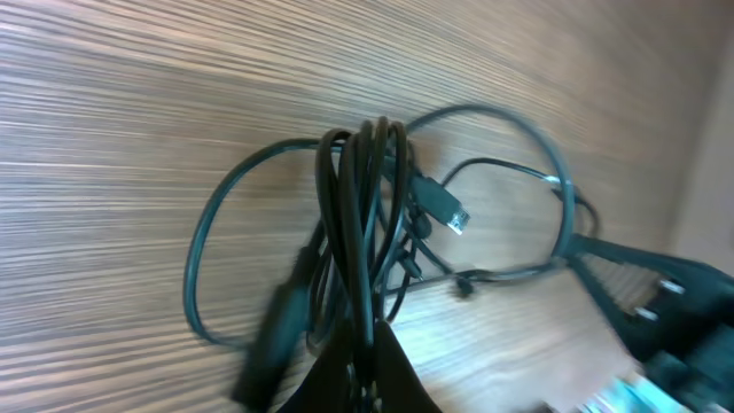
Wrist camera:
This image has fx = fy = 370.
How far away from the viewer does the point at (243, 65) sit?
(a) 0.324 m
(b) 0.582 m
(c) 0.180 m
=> c
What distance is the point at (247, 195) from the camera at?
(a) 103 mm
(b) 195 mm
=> b
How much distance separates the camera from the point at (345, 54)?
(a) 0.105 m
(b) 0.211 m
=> b
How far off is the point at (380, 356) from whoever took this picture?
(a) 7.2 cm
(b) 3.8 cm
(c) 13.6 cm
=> a
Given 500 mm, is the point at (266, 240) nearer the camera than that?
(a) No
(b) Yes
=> b
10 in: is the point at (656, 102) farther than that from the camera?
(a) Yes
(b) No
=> a
